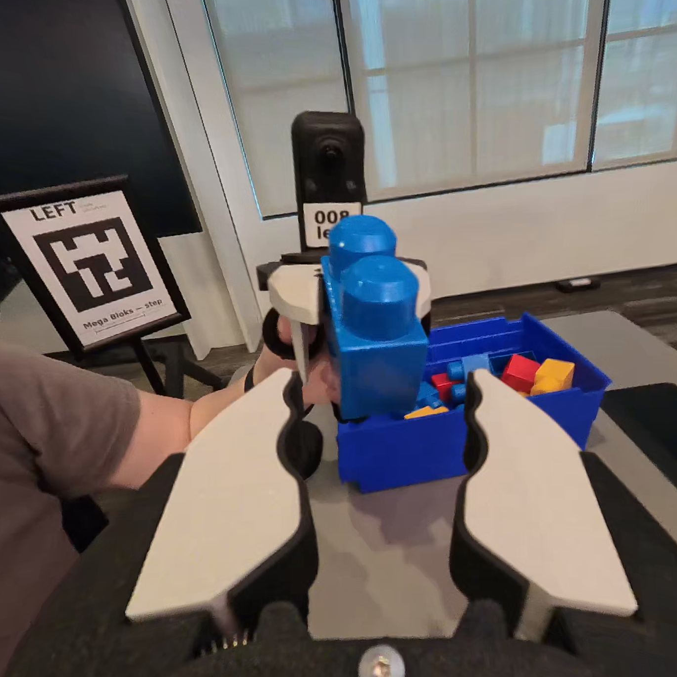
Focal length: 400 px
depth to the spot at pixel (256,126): 2.78 m.
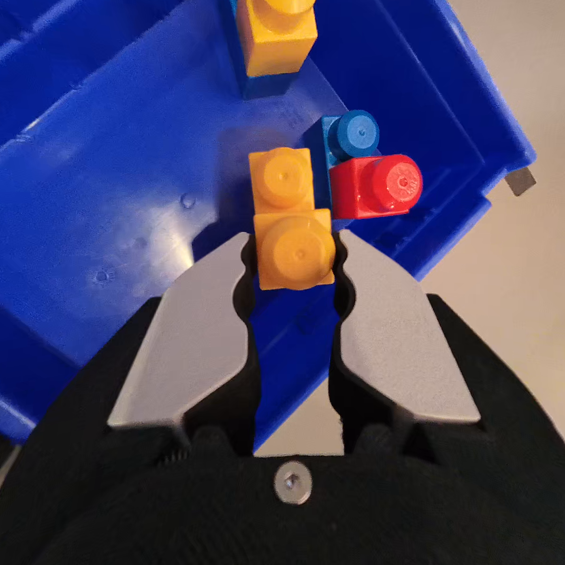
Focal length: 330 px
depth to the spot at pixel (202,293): 0.10 m.
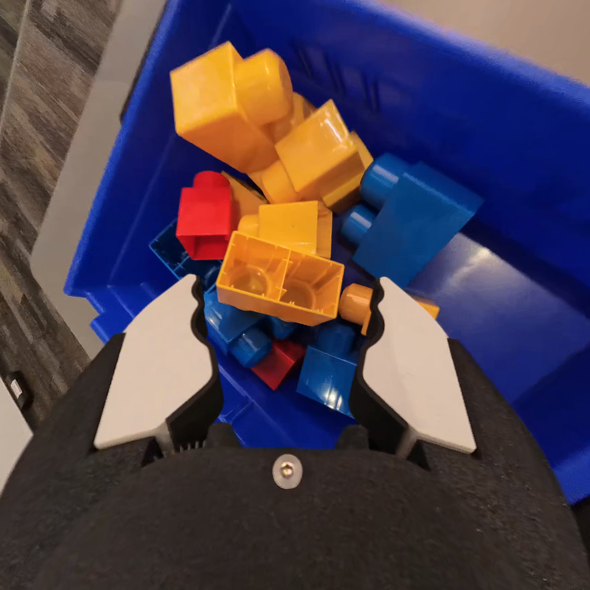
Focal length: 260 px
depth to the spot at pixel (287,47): 0.14 m.
